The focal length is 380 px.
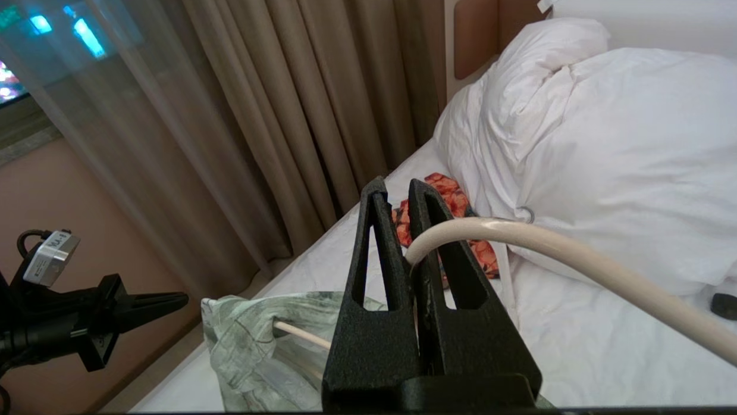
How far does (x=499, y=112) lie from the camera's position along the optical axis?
1.000 m

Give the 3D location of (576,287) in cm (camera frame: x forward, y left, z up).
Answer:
(92.1, -50.7, -19.6)

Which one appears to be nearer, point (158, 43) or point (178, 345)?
point (158, 43)

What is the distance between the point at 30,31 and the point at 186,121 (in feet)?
1.797

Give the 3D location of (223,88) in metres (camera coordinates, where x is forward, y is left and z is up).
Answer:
(1.613, 0.612, 0.502)

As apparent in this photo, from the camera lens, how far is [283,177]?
1781 mm

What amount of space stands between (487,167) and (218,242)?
1.392 m

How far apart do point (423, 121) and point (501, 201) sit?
4.386 ft

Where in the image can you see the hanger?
[561, 250]

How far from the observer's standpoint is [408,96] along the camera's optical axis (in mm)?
2167

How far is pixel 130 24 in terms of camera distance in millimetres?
1343

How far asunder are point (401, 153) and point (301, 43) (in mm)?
828

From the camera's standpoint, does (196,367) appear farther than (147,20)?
No

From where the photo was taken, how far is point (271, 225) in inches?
78.93

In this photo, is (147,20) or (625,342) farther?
(147,20)

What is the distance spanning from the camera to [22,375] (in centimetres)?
140.7

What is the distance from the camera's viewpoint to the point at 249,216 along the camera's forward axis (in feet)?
6.360

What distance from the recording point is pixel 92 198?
139.9 cm
